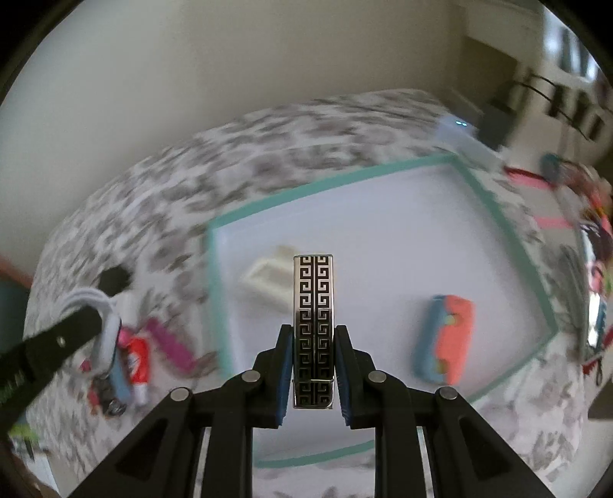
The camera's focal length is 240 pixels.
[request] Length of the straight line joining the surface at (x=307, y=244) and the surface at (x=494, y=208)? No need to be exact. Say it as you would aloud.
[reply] twenty-one centimetres
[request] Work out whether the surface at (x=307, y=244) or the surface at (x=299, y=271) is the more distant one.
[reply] the surface at (x=307, y=244)
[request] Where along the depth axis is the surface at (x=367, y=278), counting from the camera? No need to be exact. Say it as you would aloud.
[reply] twenty centimetres
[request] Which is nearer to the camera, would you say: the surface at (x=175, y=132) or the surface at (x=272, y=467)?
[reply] the surface at (x=272, y=467)
